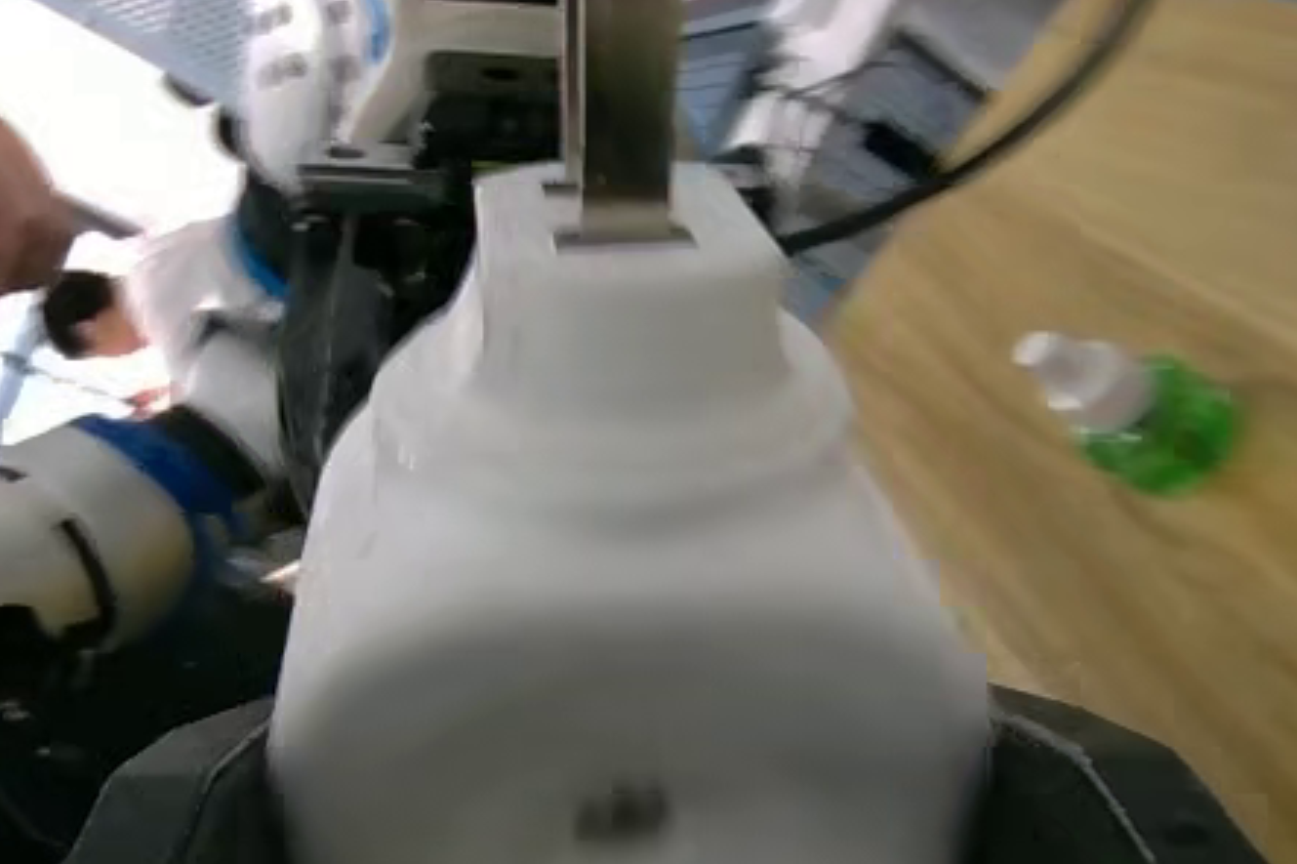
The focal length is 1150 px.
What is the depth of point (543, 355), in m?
0.076
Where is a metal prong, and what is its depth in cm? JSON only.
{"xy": [630, 13], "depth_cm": 7.8}
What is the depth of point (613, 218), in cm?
8.3
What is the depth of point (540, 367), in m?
0.076
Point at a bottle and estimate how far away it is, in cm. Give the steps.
Location: (1157, 429)
Opposite edges: (1089, 458), (1148, 356)
Apparent size = sqrt((1148 - 1089)^2 + (458 - 356)^2) = 118 px
Physical size ≈ 4.4 cm
Distance from the camera = focal length * physical size / apparent size = 1150 * 4.4 / 118 = 42.9 cm
